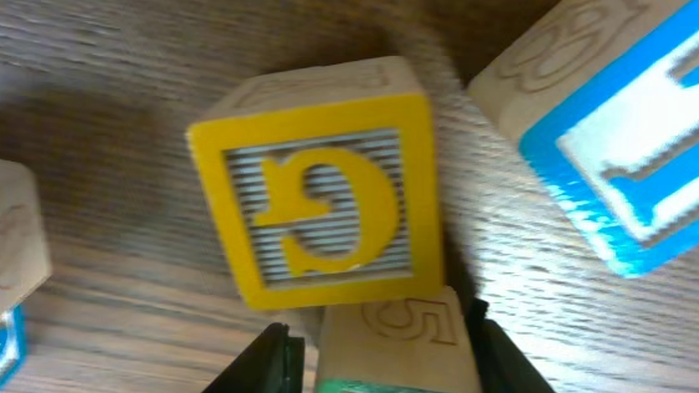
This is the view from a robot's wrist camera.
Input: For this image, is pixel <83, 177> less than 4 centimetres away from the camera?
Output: No
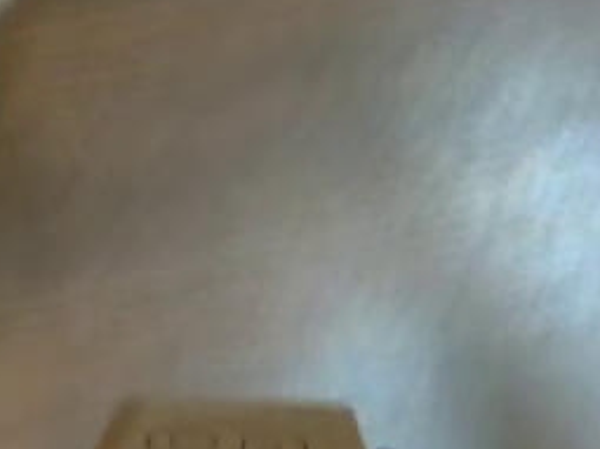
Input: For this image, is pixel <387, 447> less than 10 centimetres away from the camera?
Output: No
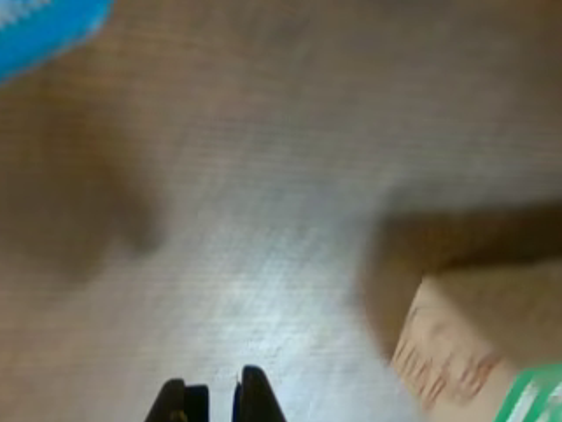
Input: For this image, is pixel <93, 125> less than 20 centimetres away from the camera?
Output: Yes
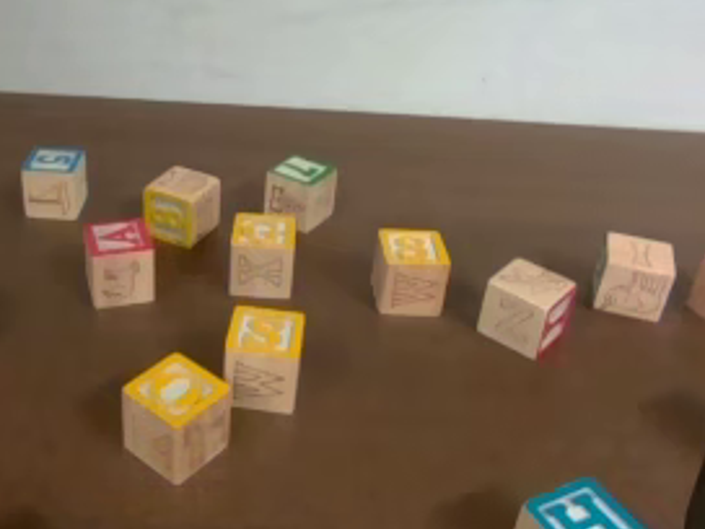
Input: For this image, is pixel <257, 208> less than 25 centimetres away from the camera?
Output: No
